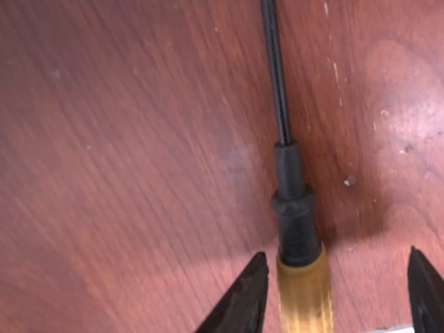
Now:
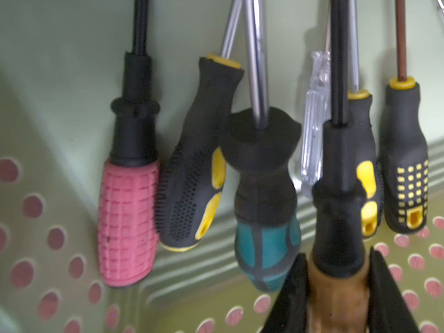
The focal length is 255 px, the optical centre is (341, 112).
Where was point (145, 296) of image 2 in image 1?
out of view
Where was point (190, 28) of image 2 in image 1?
out of view
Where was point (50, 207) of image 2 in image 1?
out of view
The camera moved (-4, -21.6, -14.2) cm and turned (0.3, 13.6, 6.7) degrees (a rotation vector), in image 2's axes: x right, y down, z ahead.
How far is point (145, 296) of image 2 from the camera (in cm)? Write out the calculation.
Same point in image 1: out of view, so can't triangulate
Depth: about 13.8 cm
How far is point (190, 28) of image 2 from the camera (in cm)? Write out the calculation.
Same point in image 1: out of view, so can't triangulate
Depth: about 11.1 cm
